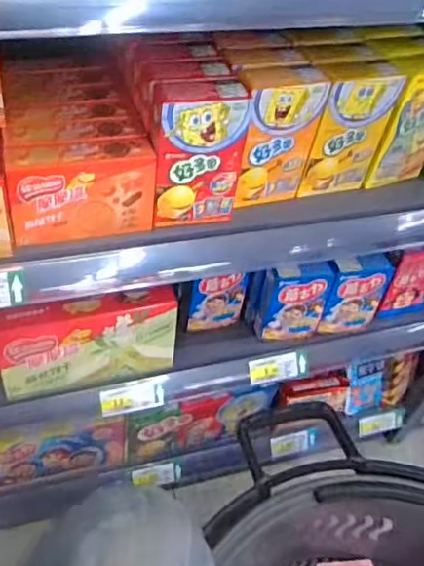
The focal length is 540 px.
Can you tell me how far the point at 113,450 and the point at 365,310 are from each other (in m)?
0.470

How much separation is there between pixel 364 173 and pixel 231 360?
1.056 ft

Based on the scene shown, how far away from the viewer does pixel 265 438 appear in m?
1.061

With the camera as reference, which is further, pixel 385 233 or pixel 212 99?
pixel 385 233

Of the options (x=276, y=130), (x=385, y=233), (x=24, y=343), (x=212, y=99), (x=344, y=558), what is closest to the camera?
(x=212, y=99)

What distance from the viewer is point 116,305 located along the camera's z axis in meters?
0.684

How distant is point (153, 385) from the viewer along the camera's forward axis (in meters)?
0.774

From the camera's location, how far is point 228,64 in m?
0.555

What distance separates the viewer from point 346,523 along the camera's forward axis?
2.574 ft

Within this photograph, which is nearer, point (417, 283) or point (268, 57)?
point (268, 57)

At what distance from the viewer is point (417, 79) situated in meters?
0.601

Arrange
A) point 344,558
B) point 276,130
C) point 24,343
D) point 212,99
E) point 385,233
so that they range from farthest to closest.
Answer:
point 344,558
point 385,233
point 24,343
point 276,130
point 212,99

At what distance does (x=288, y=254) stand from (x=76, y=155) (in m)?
0.336

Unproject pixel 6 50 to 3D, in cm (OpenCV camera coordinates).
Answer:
(-24.5, -27.7, 60.8)

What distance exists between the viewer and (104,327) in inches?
26.76

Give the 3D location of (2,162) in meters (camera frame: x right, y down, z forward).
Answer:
(-0.197, -0.113, 0.484)

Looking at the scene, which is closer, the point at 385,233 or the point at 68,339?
the point at 68,339

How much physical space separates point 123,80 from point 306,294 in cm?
38.3

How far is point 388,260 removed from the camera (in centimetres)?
79.0

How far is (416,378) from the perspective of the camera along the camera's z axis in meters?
1.153

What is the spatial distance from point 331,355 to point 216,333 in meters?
0.281

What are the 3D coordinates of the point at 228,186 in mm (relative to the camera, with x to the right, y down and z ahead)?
(16, -103, 579)

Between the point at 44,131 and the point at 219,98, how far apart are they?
0.180 meters
